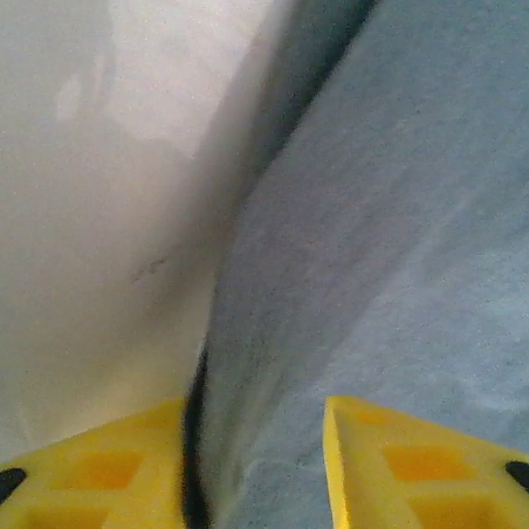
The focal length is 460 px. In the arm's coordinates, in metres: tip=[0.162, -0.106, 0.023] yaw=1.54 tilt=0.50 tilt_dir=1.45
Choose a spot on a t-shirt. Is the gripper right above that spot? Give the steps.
T-shirt: at (445, 225)
Spot straight below the gripper: (265, 418)
Gap right in the picture ~ 0.041 m
Gap up in the picture ~ 0.034 m
Picture right, in the arm's axes = (cos(yaw), sin(yaw)) = (cos(1.54), sin(1.54)) = (0.031, 1.000)
Picture up, in the arm's axes = (-sin(yaw), cos(yaw)) = (-1.000, 0.031)
Move = gap right * picture right + gap up * picture up = 0.041 * (0.031, 1.000) + 0.034 * (-1.000, 0.031) = (-0.033, 0.042) m
New position = tip + move = (0.162, -0.106) + (-0.033, 0.042) = (0.129, -0.064) m
Length of the move = sqrt((-0.033)**2 + 0.042**2) = 0.053 m
Lined up (within 0.02 m)? 0.053 >= 0.02, so no
